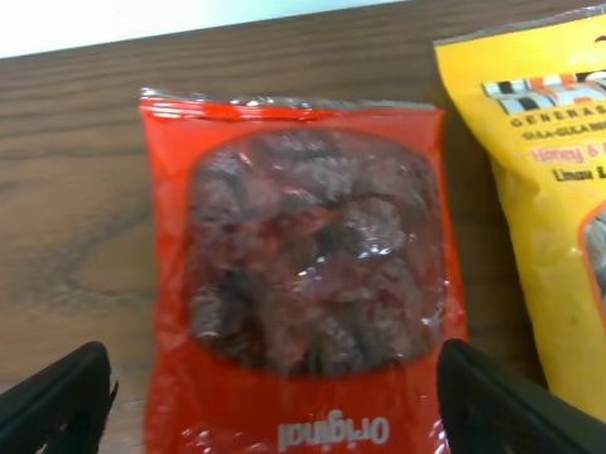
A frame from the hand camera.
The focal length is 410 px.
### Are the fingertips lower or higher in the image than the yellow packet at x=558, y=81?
Lower

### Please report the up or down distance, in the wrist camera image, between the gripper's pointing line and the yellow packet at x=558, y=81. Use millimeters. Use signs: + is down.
-57

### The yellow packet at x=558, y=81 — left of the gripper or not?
No

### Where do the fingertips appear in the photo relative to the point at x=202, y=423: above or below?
Above

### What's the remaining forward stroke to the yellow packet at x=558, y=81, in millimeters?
89

